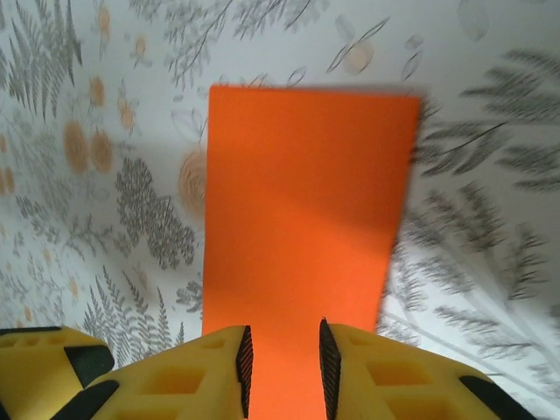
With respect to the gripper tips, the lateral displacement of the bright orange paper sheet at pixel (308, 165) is 0.9 centimetres right.
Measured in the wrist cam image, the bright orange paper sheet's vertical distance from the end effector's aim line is 3.0 centimetres up.
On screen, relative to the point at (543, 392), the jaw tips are higher.
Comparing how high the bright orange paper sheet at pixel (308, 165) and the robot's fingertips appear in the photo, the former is higher.
